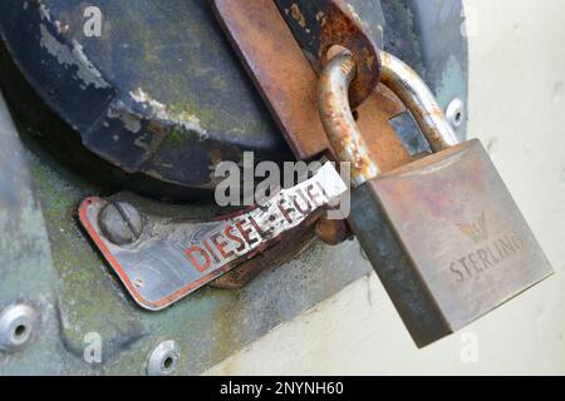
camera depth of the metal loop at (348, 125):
350 mm
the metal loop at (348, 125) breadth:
33 mm
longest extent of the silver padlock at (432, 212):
76 mm
